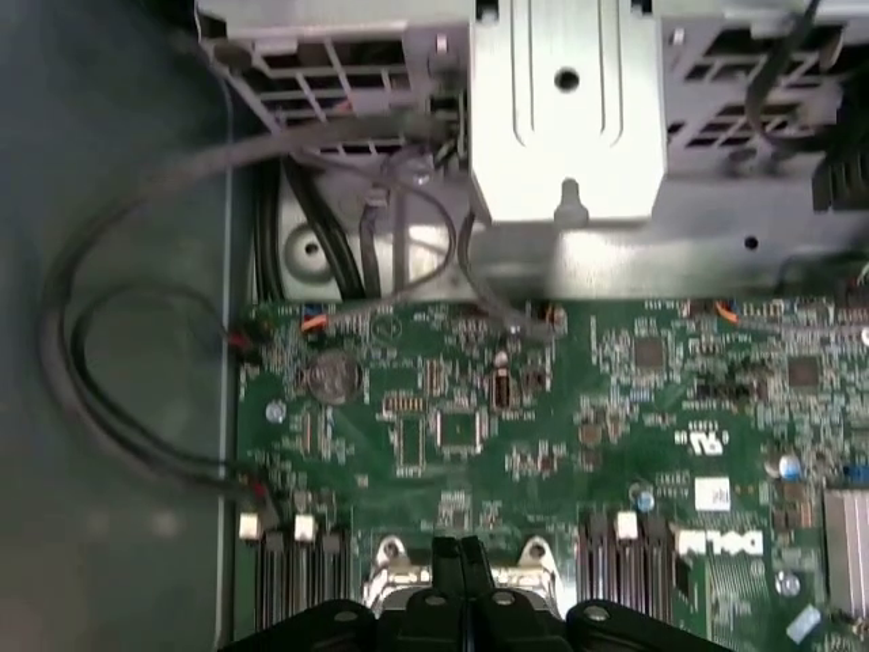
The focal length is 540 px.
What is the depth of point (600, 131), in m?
0.131
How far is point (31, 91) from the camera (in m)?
0.119
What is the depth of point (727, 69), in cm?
16.0
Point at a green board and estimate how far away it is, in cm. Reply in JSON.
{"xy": [456, 427], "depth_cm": 20.9}
